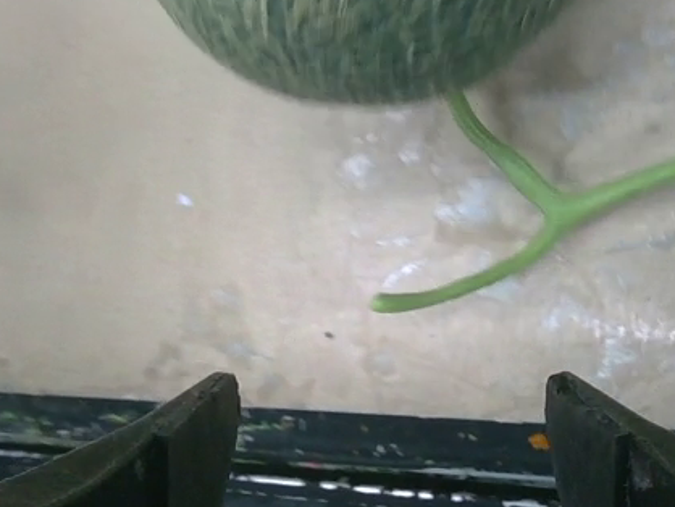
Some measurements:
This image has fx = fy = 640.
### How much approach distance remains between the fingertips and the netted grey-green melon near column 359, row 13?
The netted grey-green melon near column 359, row 13 is 4.3 centimetres ahead.

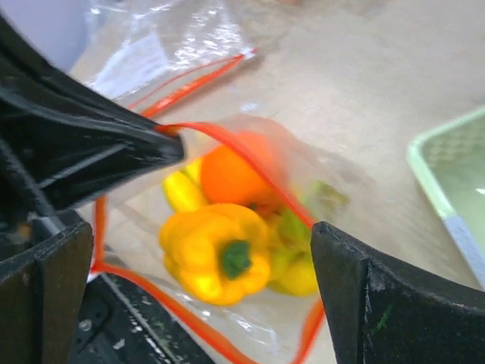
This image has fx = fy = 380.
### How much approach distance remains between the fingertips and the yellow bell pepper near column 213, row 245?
The yellow bell pepper near column 213, row 245 is 4.5 centimetres ahead.

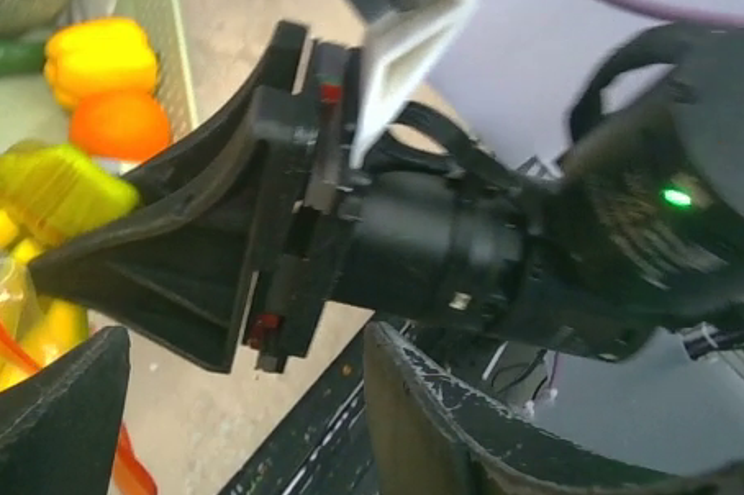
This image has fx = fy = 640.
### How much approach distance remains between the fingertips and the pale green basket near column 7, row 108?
The pale green basket near column 7, row 108 is 33.5 centimetres ahead.

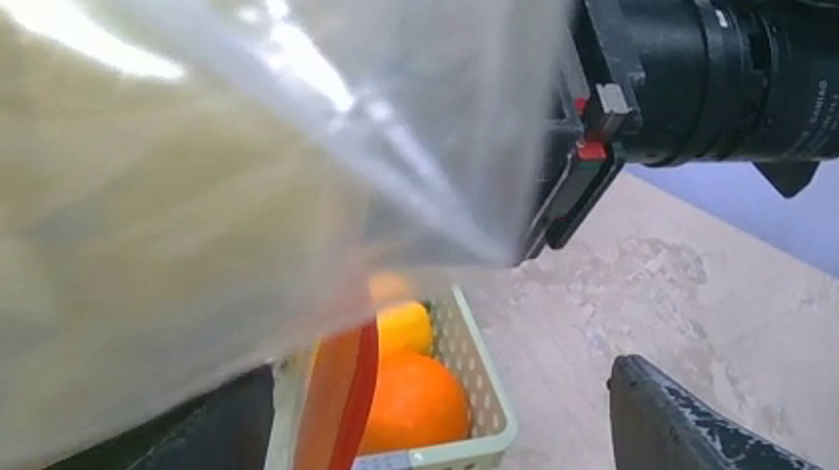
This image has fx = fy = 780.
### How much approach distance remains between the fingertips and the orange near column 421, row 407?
The orange near column 421, row 407 is 14.7 centimetres ahead.

